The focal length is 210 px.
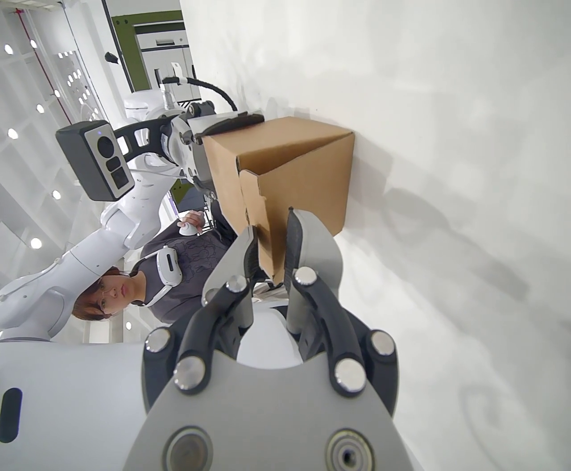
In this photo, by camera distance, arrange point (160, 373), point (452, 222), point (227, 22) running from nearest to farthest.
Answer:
point (160, 373) < point (452, 222) < point (227, 22)

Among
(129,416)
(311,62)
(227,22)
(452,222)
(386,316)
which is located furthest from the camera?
(129,416)

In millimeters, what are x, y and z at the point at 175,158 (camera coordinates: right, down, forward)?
(-109, -69, 221)

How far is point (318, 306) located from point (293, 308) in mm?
16

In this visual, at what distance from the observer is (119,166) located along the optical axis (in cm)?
17.9

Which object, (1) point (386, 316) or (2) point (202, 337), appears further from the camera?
(1) point (386, 316)

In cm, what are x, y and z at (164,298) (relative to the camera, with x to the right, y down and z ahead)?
(-46.1, 30.1, 84.3)

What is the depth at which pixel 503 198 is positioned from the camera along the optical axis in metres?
0.073

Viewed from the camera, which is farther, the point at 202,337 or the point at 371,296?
the point at 371,296

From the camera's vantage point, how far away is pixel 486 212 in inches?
3.18

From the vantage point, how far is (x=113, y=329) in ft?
12.704

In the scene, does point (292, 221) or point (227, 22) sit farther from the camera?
point (227, 22)

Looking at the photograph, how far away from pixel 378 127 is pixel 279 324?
445mm

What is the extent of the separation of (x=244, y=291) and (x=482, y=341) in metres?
0.124

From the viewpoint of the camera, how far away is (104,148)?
0.165 m

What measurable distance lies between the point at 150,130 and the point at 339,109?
19.4 cm

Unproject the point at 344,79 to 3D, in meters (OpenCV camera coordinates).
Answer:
(0.040, -0.088, 0.125)

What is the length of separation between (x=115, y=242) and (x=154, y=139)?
0.390m

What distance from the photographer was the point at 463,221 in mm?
90

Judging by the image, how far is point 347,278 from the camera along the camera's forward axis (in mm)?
205

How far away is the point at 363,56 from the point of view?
0.108 meters

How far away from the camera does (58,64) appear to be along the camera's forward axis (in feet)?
15.267

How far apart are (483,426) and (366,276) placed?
117 millimetres
